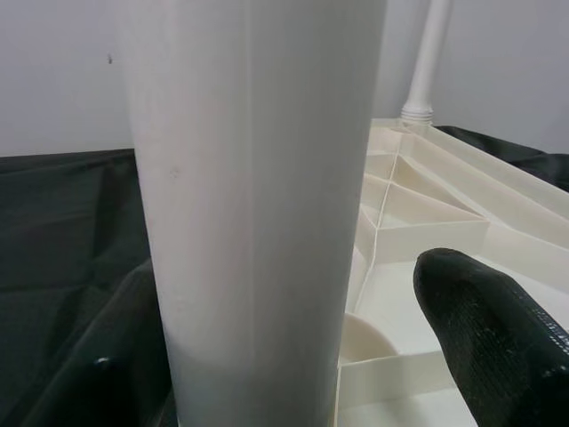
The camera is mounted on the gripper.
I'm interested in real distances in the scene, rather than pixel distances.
The segment joining the spot at 472,233 and the spot at 325,305 has a length of 245 mm.
Weighing the spot at 493,252 against the spot at 108,172 for camera distance, the nearer is the spot at 493,252.
The distance from the camera to the spot at 325,305 is 63 mm.
